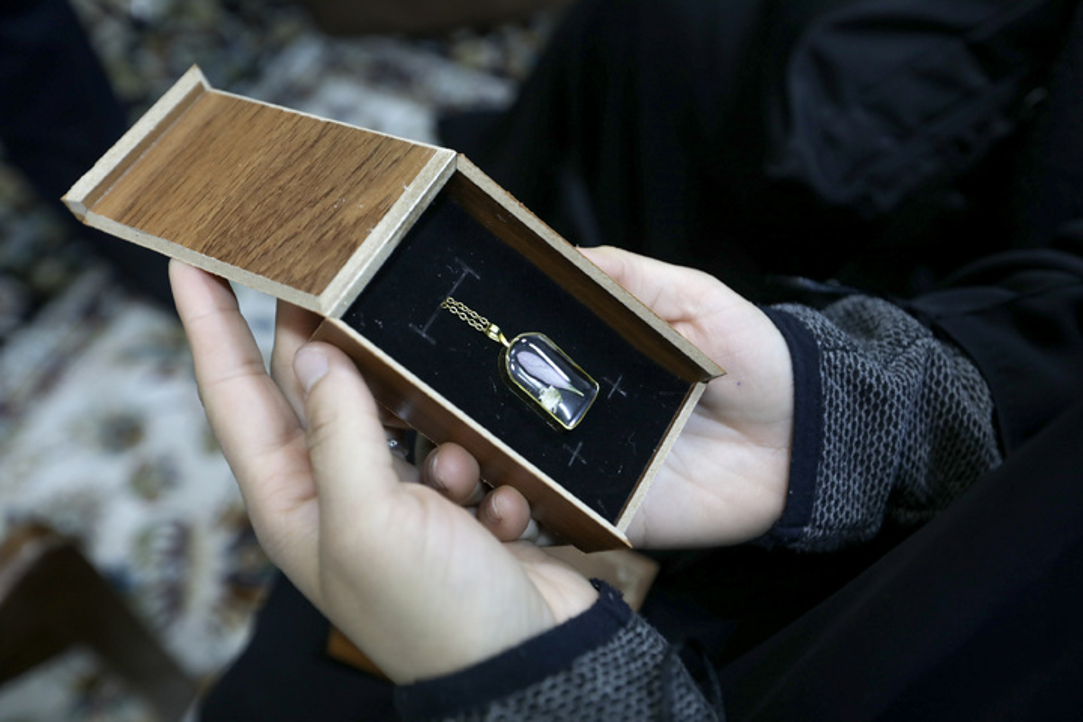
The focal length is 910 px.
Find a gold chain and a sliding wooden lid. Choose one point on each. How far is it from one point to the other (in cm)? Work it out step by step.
Gold chain: pixel (474, 319), depth ≈ 26.8 cm
Sliding wooden lid: pixel (260, 191), depth ≈ 26.0 cm
Gap in the image plane ≈ 7.1 cm
Depth gap = 26.8 − 26.0 = 0.8 cm
Straight-line distance = √(gap in the image plane² + depth gap²) = √(7.1² + 0.8²) = 7.1 cm
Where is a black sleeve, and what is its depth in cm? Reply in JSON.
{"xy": [877, 423], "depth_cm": 28.1}
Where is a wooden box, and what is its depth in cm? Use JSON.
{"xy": [399, 280], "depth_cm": 25.7}
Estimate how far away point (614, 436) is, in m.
0.275
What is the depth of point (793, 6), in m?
0.349
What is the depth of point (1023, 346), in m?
0.288
